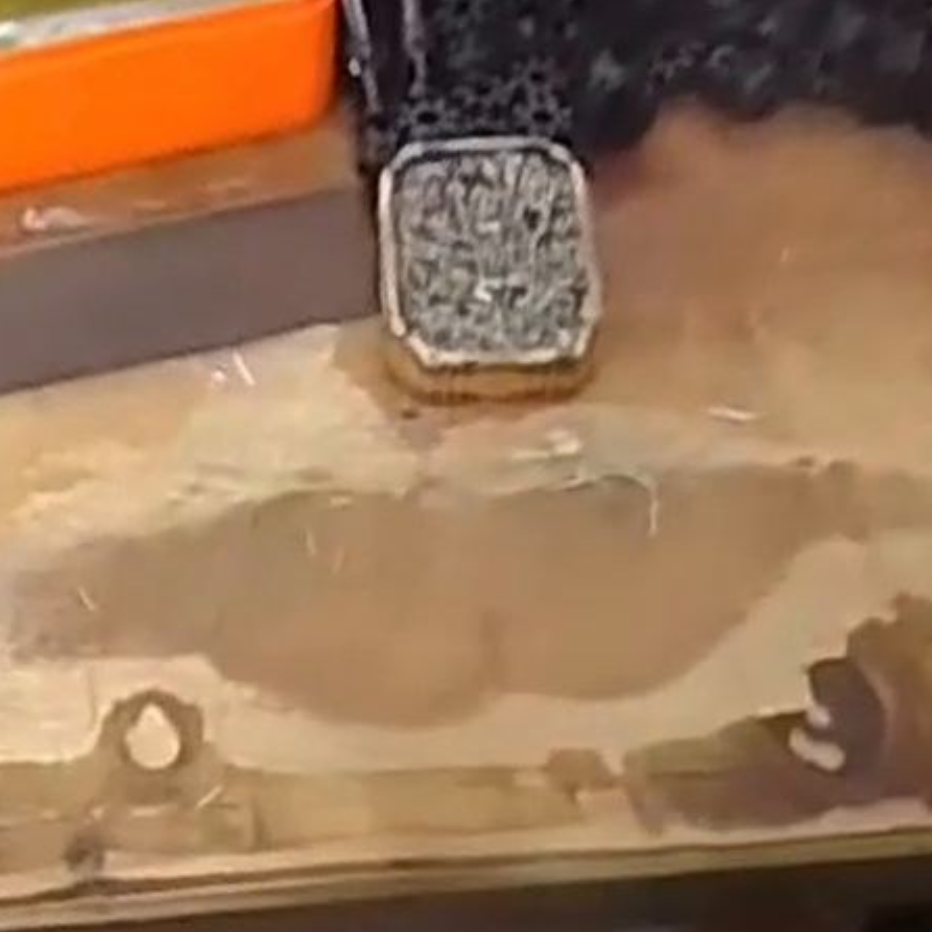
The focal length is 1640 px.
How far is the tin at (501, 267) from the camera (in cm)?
47.9
